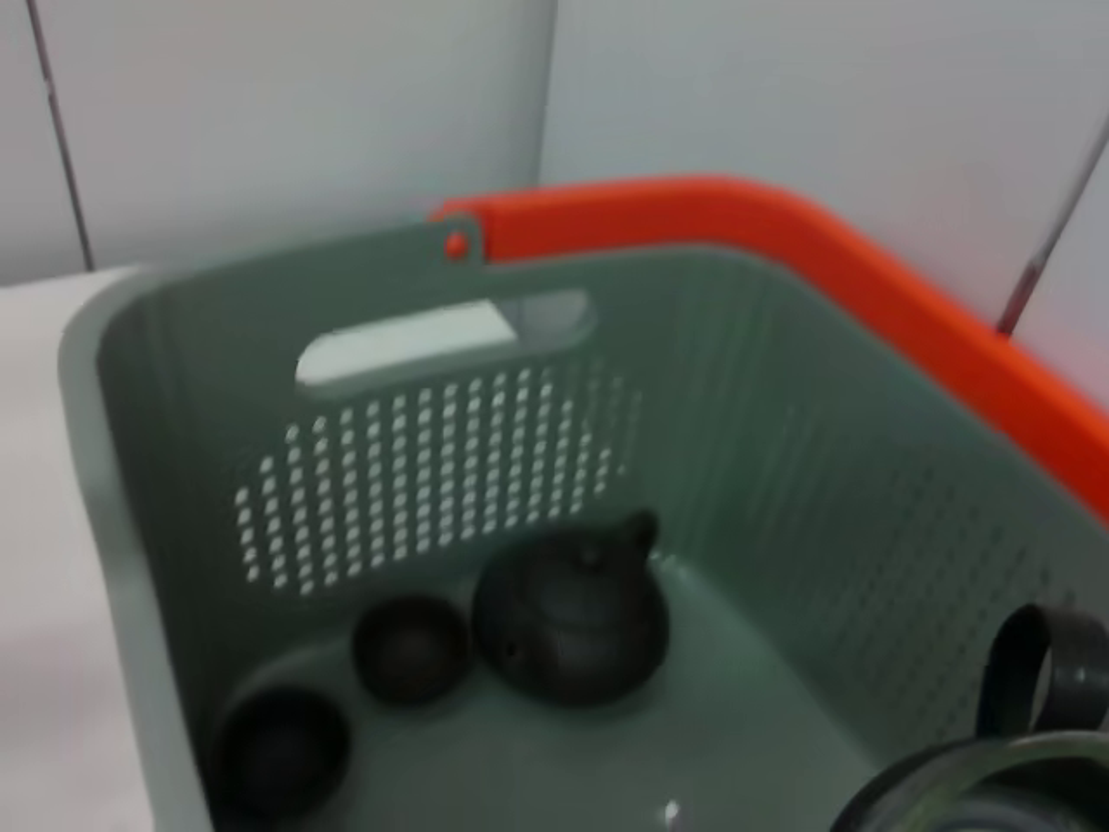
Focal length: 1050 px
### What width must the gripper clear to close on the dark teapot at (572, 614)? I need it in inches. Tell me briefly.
It's about 3.0 inches across.

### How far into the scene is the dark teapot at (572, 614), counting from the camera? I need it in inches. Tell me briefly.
Looks like 15.7 inches.

